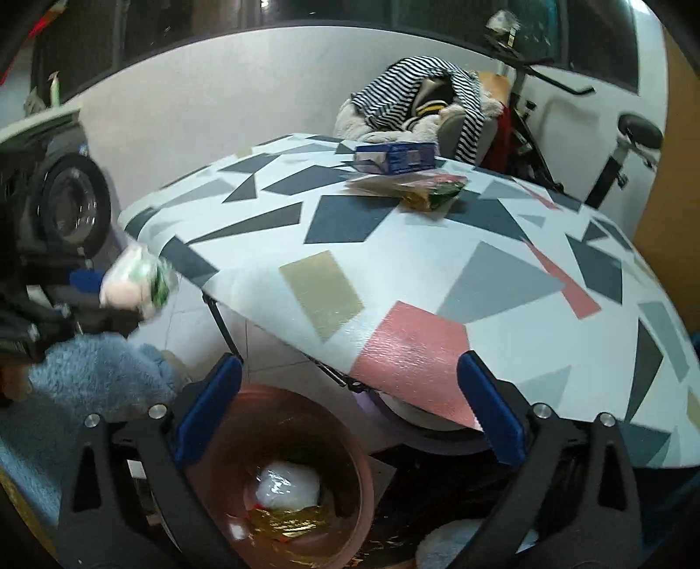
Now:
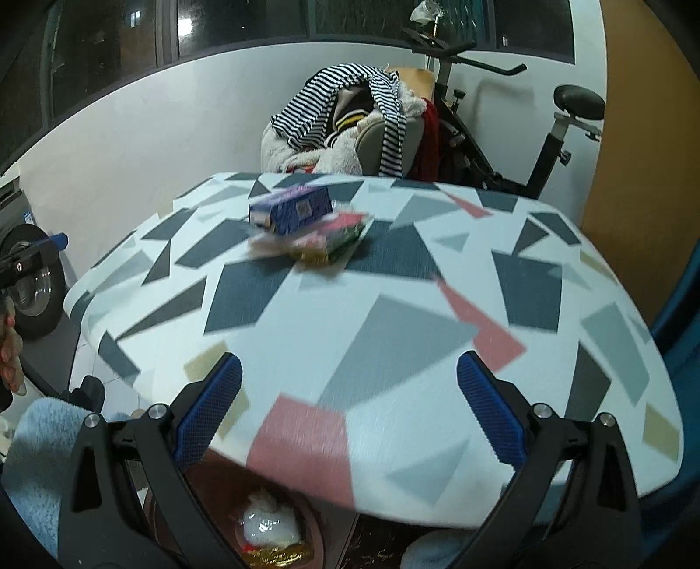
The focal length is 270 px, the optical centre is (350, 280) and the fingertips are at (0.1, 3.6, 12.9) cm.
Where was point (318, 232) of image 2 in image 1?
[423, 181]
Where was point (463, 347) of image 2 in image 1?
[553, 294]
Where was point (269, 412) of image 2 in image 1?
[386, 315]
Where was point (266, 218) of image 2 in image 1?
[379, 156]
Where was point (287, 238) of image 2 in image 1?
[393, 180]
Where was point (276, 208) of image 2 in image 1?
[391, 148]
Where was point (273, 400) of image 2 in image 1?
[391, 305]
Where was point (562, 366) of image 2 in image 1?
[628, 330]
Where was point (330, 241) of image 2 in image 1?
[438, 187]
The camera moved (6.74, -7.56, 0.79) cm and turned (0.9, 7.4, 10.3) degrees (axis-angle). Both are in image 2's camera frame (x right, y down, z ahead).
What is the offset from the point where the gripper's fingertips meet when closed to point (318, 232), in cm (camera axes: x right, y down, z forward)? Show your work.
Match in image 1: (423, 181)
Lens distortion: too large to triangulate
Depth by eye ≈ 32.6 cm
Right of the camera = (x − centre x) × depth ÷ focal length = (318 − 350) × 32.6 ÷ 270 = -3.9 cm
Down from the camera = (y − centre y) × depth ÷ focal length = (232 − 280) × 32.6 ÷ 270 = -5.8 cm
From the fingertips = (right, down, depth) − fingertips = (-3.9, -5.8, 32.6) − (0.1, 3.6, 12.9) = (-4.0, -9.4, 19.7) cm
Would closing now pinch that exact spot? no
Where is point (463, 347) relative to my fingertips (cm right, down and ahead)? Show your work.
Match in image 1: (553, 294)
Lens distortion: too large to triangulate
Depth by eye ≈ 21.9 cm
Right of the camera ≈ 10.0 cm
Down from the camera ≈ 5.9 cm
From the fingertips = (right, down, depth) − fingertips = (10.0, 5.9, 21.9) − (0.1, 3.6, 12.9) = (9.9, 2.3, 9.0) cm
Would closing now pinch that exact spot? no
